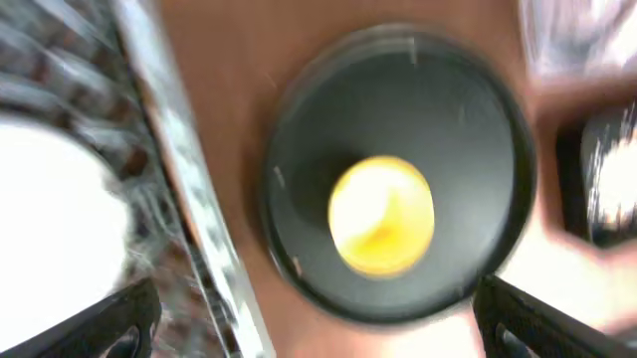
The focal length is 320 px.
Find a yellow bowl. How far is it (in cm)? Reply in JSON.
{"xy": [381, 202], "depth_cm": 39.1}
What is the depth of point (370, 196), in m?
0.387
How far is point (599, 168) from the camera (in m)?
0.442
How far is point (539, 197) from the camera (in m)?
0.451
